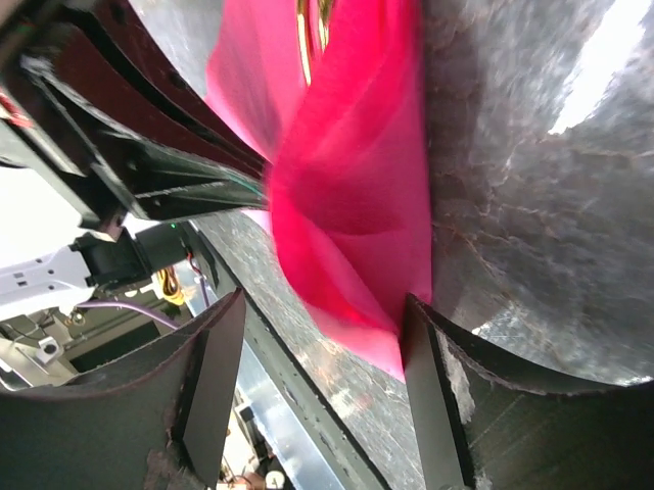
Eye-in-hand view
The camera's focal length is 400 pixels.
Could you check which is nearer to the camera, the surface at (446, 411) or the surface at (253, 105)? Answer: the surface at (446, 411)
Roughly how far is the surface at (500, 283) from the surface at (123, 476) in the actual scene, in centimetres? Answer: 11.0 centimetres
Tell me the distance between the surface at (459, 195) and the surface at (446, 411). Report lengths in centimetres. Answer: 6.5 centimetres
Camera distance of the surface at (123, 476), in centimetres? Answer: 6.4 centimetres
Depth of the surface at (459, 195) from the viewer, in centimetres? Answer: 12.5 centimetres
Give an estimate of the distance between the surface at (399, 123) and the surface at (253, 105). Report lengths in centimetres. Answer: 12.4 centimetres
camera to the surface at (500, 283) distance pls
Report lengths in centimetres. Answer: 12.6 centimetres
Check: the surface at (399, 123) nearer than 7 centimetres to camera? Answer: nope
